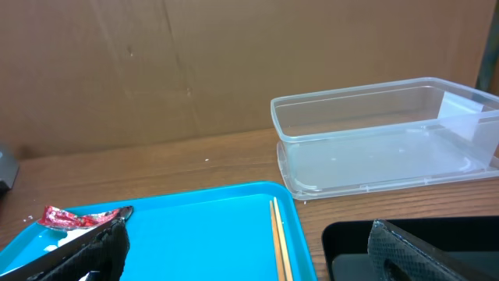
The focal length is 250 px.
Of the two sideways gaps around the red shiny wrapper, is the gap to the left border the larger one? no
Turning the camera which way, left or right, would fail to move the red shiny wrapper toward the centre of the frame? right
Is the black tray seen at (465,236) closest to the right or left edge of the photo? right
